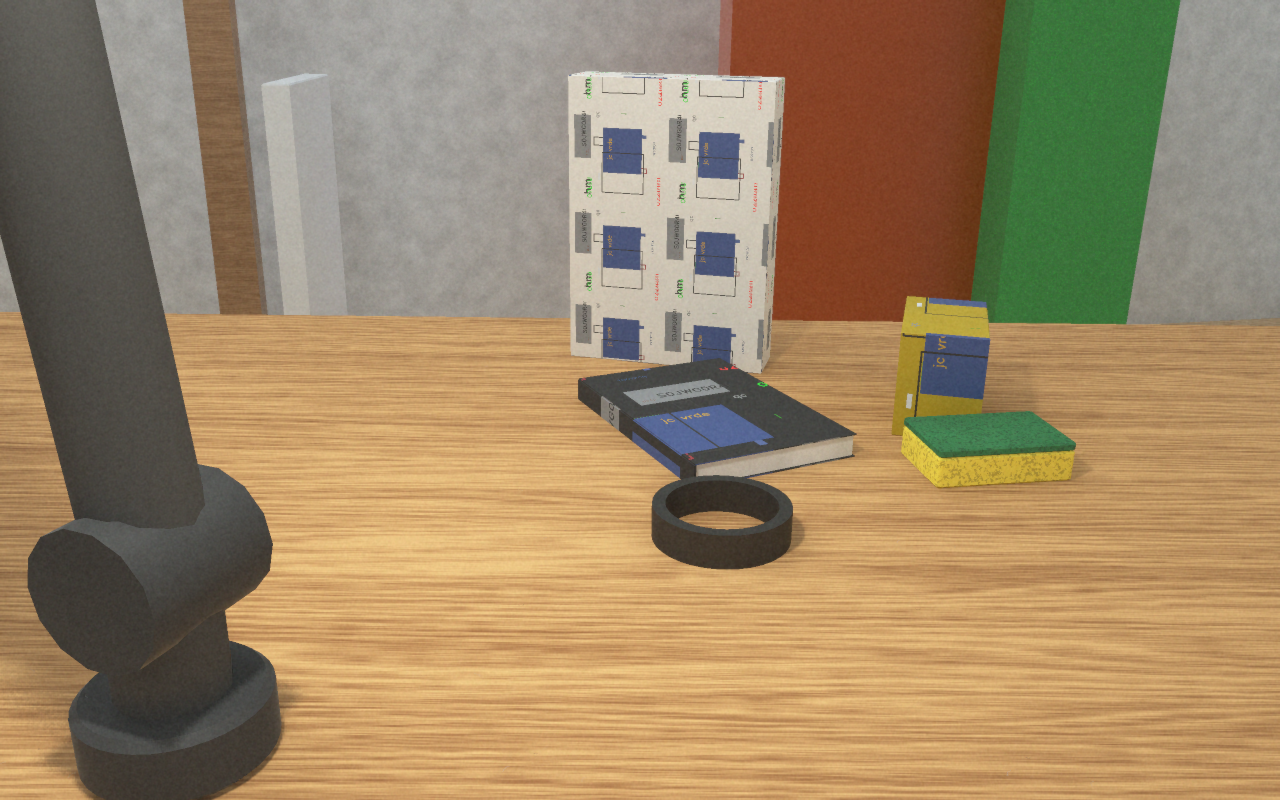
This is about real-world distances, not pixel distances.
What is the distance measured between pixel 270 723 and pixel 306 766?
0.086 ft

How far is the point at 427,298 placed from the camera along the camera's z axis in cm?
353.6

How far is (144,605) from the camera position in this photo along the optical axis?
0.46m

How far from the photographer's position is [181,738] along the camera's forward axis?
1.602 feet

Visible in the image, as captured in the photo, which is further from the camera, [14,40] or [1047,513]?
[1047,513]

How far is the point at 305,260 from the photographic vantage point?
9.501 ft

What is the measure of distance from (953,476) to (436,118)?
9.239 ft

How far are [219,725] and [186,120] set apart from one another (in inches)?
121.84

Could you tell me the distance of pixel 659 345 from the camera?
1093 millimetres

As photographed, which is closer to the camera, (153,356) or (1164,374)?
(153,356)

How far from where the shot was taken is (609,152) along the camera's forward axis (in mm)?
1043

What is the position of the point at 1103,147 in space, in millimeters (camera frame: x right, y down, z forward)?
(1118, -609, 2694)

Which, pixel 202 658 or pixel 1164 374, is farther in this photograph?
pixel 1164 374

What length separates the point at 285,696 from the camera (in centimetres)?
57.6

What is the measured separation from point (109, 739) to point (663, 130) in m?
0.71

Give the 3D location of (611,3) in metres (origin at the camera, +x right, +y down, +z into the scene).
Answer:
(-0.085, -1.188, 3.346)

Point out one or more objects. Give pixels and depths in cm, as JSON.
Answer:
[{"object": "sponge", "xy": [987, 449], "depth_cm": 82.4}]

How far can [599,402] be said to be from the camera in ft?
3.15
